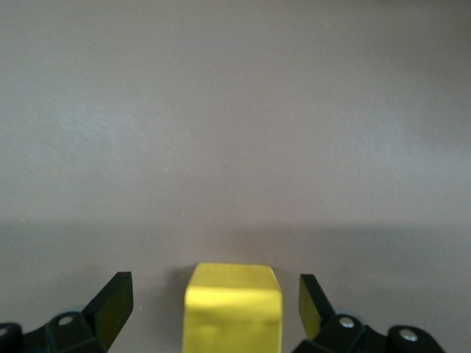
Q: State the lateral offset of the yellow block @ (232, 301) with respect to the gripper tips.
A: 8 millimetres to the right
